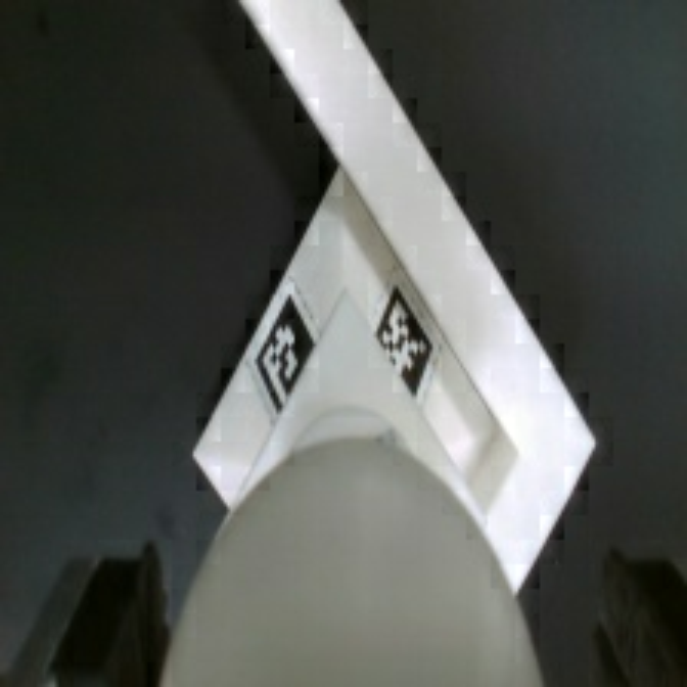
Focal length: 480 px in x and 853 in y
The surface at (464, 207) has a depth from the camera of 194 mm.
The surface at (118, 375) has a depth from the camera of 195 mm.
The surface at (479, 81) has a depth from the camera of 190 mm.
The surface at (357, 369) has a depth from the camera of 137 mm.
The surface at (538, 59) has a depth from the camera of 190 mm.
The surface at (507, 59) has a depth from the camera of 190 mm.
